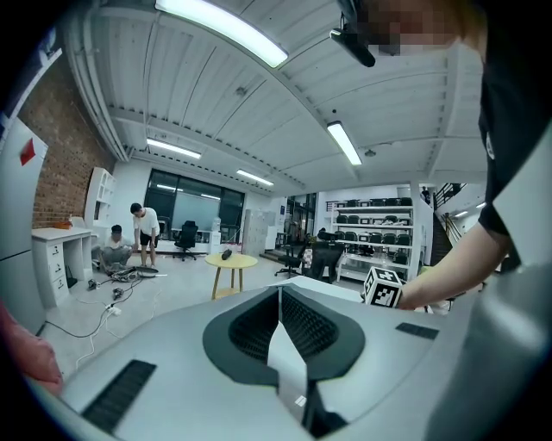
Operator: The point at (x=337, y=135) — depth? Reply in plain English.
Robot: It's roughly 1.62 meters from the lens.
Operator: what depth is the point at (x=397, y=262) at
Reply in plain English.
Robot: About 2.30 meters.
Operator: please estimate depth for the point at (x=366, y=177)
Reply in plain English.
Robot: Roughly 3.28 meters.
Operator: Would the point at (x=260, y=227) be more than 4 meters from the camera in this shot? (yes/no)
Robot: yes
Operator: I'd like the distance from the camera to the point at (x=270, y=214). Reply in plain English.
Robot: That's 5.56 meters.
